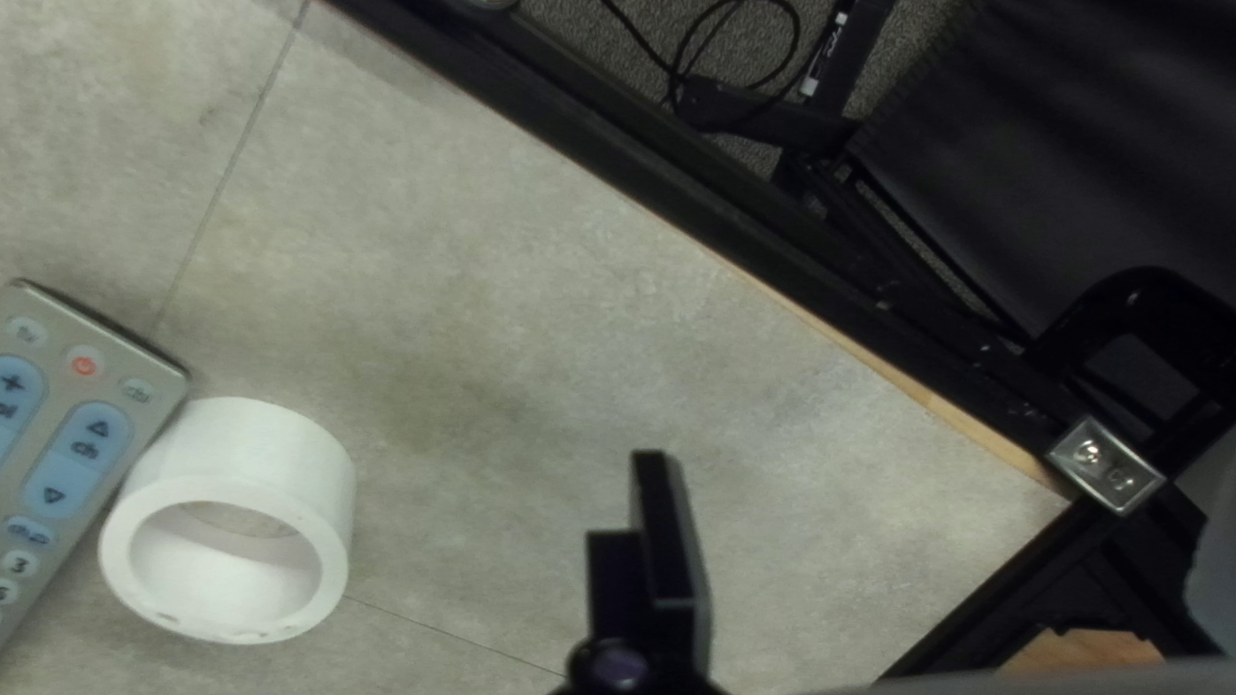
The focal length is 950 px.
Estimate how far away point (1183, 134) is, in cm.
73.5
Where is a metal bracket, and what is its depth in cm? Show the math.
Location: (1102, 465)
Edges: (1066, 434), (1144, 501)
Span in pixels = √((1144 − 1066)² + (501 − 434)²) = 103 px
True span ≈ 3.5 cm
Distance from the camera = focal length × true span / span in pixels = 950 × 3.5 / 103 = 32.3 cm
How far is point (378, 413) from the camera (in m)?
0.285
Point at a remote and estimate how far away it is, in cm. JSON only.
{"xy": [58, 398], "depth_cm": 24.8}
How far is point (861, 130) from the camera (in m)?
1.140
